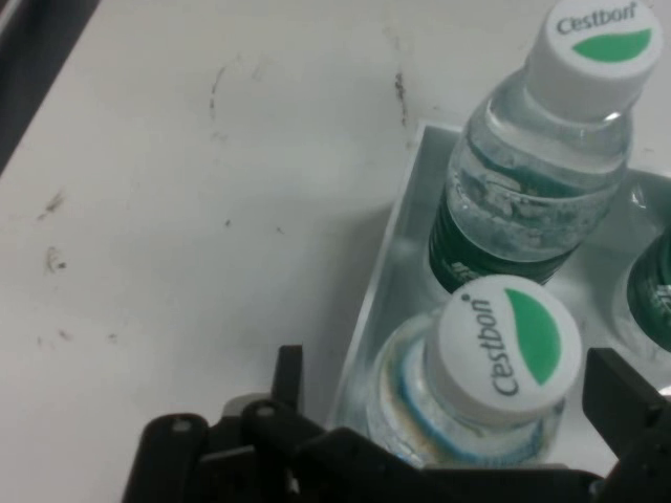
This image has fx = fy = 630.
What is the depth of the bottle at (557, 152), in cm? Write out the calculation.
Real size ≈ 5.4 cm
Edge pixels: (473, 113), (620, 182)
Size in the image = √((620 - 473)² + (182 - 113)²) = 162 px
Distance from the camera = focal length × real size / size in the image = 630 × 5.4 / 162 = 21.0 cm
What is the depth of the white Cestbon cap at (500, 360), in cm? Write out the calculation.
Real size ≈ 3.4 cm
Edge pixels: (469, 417), (541, 287)
Size in the image = √((541 - 469)² + (417 - 287)²) = 149 px
Distance from the camera = focal length × real size / size in the image = 630 × 3.4 / 149 = 14.4 cm
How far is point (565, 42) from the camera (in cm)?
17.1
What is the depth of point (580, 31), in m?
0.171
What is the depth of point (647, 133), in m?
0.381
